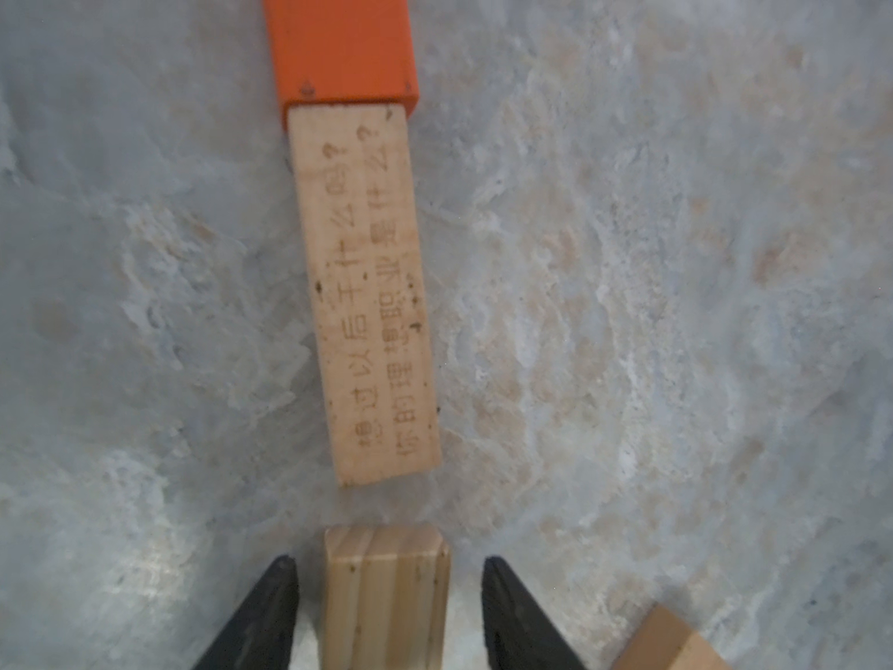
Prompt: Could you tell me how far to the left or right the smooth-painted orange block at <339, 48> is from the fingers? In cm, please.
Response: left by 1.0 cm

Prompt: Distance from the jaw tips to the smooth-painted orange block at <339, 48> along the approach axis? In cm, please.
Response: approximately 3.2 cm

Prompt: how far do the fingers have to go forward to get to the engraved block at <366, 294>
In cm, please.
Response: approximately 1.7 cm

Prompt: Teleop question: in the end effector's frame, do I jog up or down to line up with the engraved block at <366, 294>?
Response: up

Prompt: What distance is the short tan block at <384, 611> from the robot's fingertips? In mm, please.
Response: approximately 8 mm

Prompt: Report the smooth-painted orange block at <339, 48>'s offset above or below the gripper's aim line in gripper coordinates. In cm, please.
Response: up by 10.4 cm

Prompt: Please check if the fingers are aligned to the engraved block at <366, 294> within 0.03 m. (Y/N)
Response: N

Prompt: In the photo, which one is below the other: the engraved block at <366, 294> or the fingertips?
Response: the fingertips

